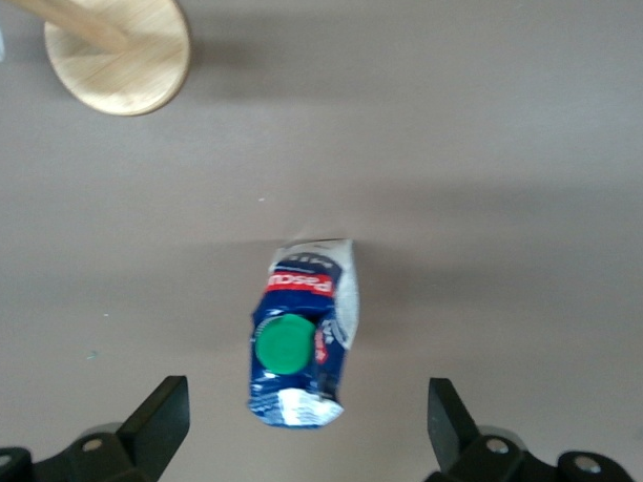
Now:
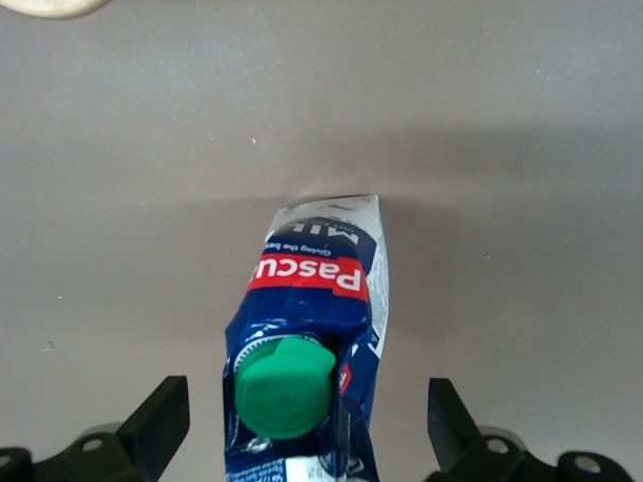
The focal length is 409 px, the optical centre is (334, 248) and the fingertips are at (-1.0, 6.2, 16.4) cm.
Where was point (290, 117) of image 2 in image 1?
[288, 183]
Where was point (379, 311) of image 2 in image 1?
[349, 320]
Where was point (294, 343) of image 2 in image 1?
[291, 318]
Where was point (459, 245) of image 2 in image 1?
[414, 276]
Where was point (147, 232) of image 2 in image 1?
[178, 264]
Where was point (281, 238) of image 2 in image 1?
[284, 263]
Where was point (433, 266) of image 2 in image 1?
[393, 292]
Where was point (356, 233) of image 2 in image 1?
[331, 262]
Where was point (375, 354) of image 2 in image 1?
[343, 345]
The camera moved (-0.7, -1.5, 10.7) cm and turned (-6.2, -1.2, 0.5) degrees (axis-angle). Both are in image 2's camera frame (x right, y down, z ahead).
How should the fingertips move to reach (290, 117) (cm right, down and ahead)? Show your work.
In image 1: (288, 183)
Lens distortion: small
Corrected for the turn = (288, 183) rotated by (6.2, 1.2, -0.5) degrees = (295, 137)
Disparity in y = 137 − 117 = 20 px
Pixels from centre = 137 − 248 = -111 px
Depth = (focal length × move down − pixels from centre × move ahead) ÷ disparity = (409 × (-1.5) − (-111) × 10.7) ÷ 20 = (-613.5 − (-1187.7)) ÷ 20 = 574.2 ÷ 20 = 28.7 cm
Right of the camera = (x − centre x) × depth ÷ focal length = (290 − 334) × 28.7 ÷ 409 = -3.1 cm
Down from the camera = (y − centre y) × depth ÷ focal length = (117 − 248) × 28.7 ÷ 409 = -9.2 cm
Offset = (right, down, depth) − fingertips = (-3.1, -9.2, 28.7) − (-1.0, 6.2, 16.4) = (-2.1, -15.4, 12.3) cm
Would closing now pinch that exact spot? no
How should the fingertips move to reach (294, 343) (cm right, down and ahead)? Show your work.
In image 1: (291, 318)
Lens distortion: small
Corrected for the turn = (291, 318) rotated by (6.2, 1.2, -0.5) degrees = (301, 273)
Disparity in y = 273 − 343 = -70 px
Pixels from centre = 273 − 248 = 25 px
Depth = (focal length × move down − pixels from centre × move ahead) ÷ disparity = (409 × (-1.5) − 25 × 10.7) ÷ (-70) = (-613.5 − 267.5) ÷ (-70) = -881 ÷ (-70) = 12.6 cm
Right of the camera = (x − centre x) × depth ÷ focal length = (294 − 334) × 12.6 ÷ 409 = -1.2 cm
Down from the camera = (y − centre y) × depth ÷ focal length = (343 − 248) × 12.6 ÷ 409 = 2.9 cm
Offset = (right, down, depth) − fingertips = (-1.2, 2.9, 12.6) − (-1.0, 6.2, 16.4) = (-0.2, -3.3, -3.8) cm
Would closing now pinch that exact spot? no
